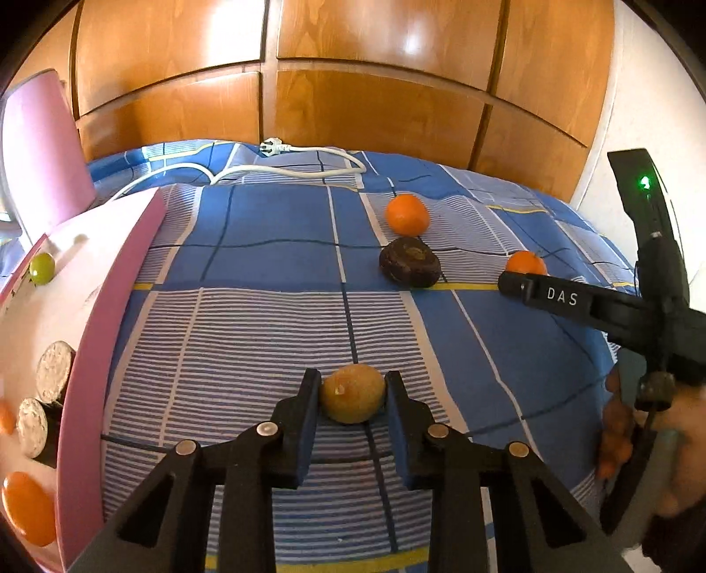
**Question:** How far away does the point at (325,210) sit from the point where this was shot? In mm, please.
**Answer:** Roughly 231 mm from the viewpoint.

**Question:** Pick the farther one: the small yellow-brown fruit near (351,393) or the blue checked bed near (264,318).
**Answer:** That's the blue checked bed.

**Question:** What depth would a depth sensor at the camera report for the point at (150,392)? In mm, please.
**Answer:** About 100 mm from the camera.

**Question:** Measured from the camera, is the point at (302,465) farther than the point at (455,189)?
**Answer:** No

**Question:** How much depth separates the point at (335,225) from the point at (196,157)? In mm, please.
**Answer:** It's 96 mm farther away.

